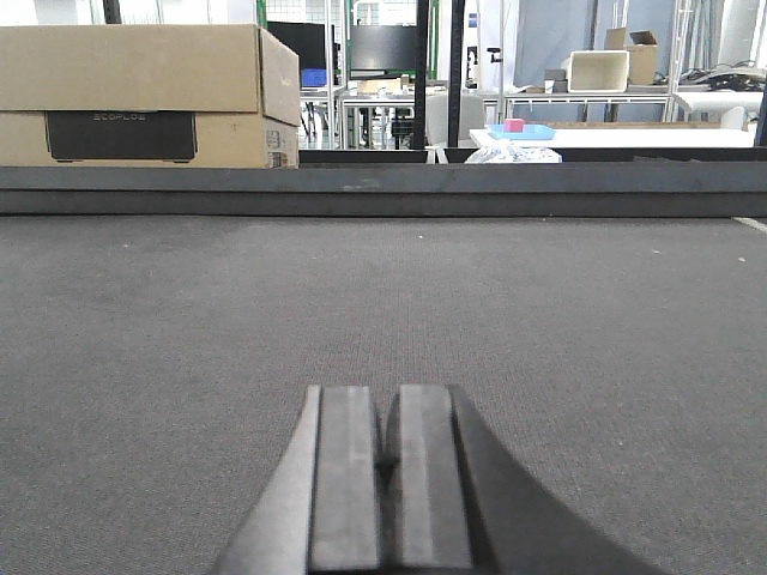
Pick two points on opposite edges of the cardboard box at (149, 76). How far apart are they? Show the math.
Actual size ~ 20.8 cm
Edges: (149, 25), (149, 165)
Size in the image = 165 - 25 = 140 px
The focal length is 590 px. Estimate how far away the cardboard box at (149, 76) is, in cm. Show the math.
Distance = focal length * actual size / size in the image = 590 * 20.8 / 140 = 87.7 cm
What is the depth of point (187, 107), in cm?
91.5
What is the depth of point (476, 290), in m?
0.62
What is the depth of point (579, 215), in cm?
90.3
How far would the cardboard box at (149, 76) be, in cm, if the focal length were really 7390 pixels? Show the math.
Distance = focal length * actual size / size in the image = 7390 * 20.8 / 140 = 1097.9 cm
